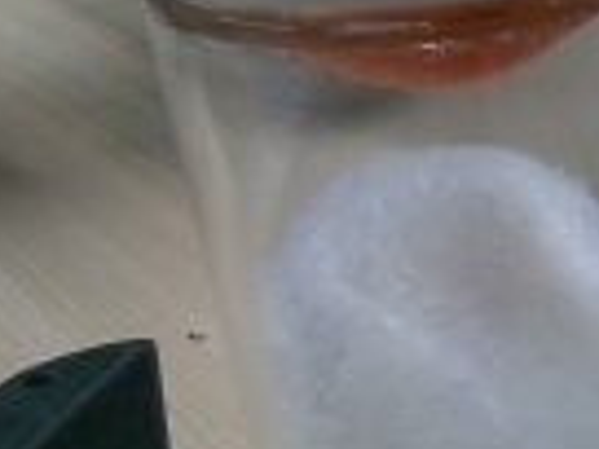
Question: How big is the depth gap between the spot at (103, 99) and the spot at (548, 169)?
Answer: 22.3 centimetres

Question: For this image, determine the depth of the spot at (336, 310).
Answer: 8.8 centimetres

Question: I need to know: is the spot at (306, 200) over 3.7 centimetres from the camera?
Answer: Yep

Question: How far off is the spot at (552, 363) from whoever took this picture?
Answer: 8.6 centimetres

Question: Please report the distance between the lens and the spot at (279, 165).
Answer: 8.3 centimetres

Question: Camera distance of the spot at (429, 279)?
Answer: 8.3 centimetres

